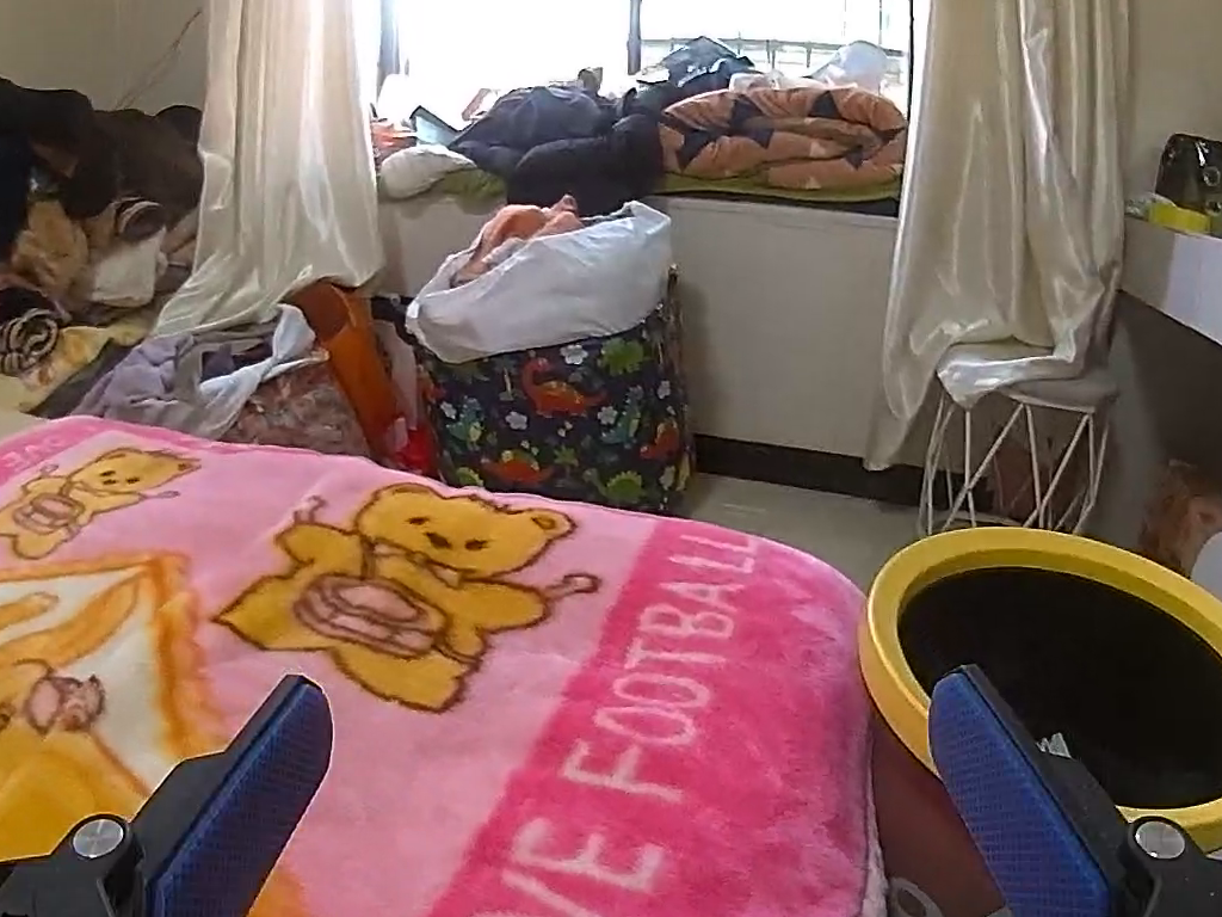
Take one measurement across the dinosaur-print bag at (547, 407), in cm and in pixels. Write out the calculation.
Physical size ≈ 51.3 cm
Endpoints: (428, 420), (687, 392)
Size in the image = sqrt((687 - 428)^2 + (420 - 392)^2) = 261 px
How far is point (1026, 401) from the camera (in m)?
1.127
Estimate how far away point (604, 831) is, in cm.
27.1
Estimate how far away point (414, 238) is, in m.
1.799
